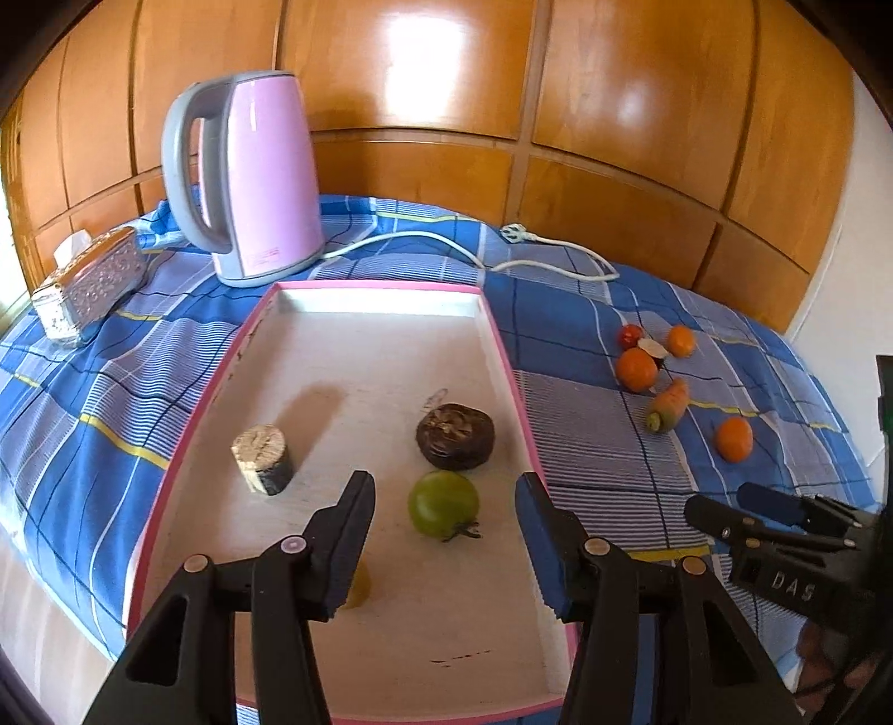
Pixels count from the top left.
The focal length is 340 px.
Between the orange located at [637, 371] and the green fruit located at [445, 504], the lens is nearest to the green fruit.
